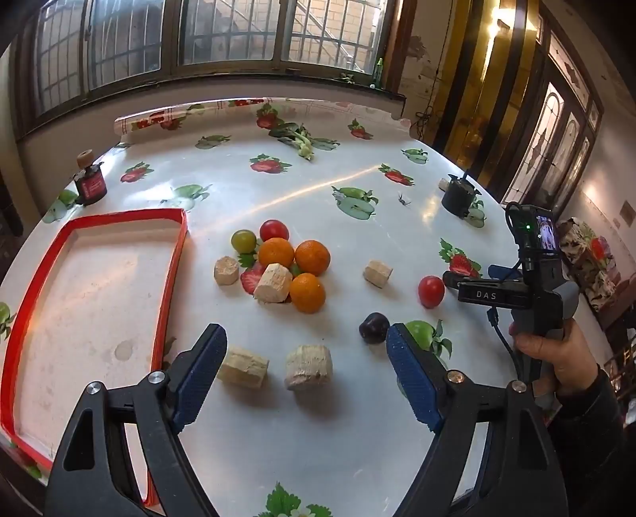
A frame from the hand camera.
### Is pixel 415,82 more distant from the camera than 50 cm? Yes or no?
yes

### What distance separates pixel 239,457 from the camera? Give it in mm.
approximately 126 mm

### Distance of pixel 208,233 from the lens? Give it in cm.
approximately 22.7 cm

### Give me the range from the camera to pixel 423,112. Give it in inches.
approximately 48.3 in

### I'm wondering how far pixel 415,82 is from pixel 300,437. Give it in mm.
approximately 1659 mm

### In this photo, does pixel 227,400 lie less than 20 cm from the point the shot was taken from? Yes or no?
yes

